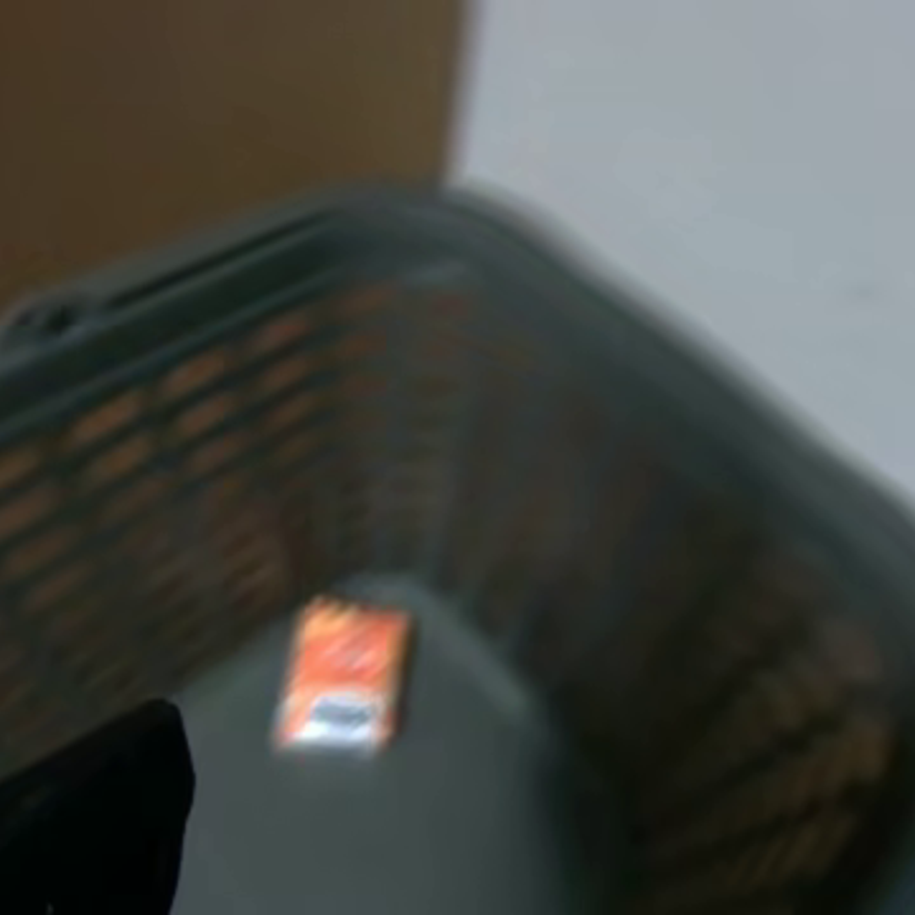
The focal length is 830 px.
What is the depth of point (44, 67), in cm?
37.7
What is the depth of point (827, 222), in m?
0.526
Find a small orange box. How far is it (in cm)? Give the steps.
Location: (341, 674)
Opposite edges: (335, 747), (355, 604)
Size in the image = sqrt((355 - 335)^2 + (747 - 604)^2) = 144 px
Real size: about 7.6 cm
Distance = focal length * real size / size in the image = 830 * 7.6 / 144 = 43.8 cm
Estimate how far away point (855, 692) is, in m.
0.271
